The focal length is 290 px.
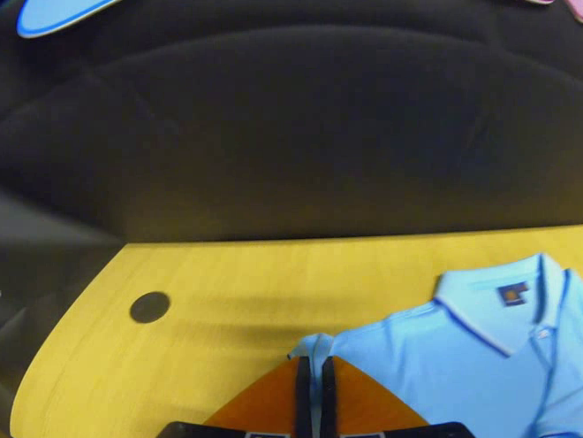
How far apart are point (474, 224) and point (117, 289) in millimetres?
432

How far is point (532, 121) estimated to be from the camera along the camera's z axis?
174 mm

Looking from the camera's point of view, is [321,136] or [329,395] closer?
[329,395]

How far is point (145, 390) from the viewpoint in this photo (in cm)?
16.4

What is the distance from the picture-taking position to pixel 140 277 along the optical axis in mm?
305

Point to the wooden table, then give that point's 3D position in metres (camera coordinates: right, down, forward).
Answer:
[196,323], at (-0.088, 0.104, 0.233)

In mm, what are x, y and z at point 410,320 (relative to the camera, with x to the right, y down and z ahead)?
(101, 100, 217)

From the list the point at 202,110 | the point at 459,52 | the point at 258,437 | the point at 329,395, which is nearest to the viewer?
the point at 258,437

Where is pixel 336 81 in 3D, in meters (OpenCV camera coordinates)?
(0.030, -0.113, 0.183)

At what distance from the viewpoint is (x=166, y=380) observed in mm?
175

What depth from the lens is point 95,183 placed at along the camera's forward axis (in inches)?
10.84

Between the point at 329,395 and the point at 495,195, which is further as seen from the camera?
the point at 495,195

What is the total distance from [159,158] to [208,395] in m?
0.233

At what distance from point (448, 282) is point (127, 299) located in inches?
13.39

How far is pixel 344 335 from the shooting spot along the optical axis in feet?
0.699

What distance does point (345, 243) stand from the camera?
1.038 feet

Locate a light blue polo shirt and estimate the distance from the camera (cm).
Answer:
[461, 359], 17.3 cm

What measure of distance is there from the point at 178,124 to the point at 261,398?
22.9cm

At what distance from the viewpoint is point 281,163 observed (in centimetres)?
24.9
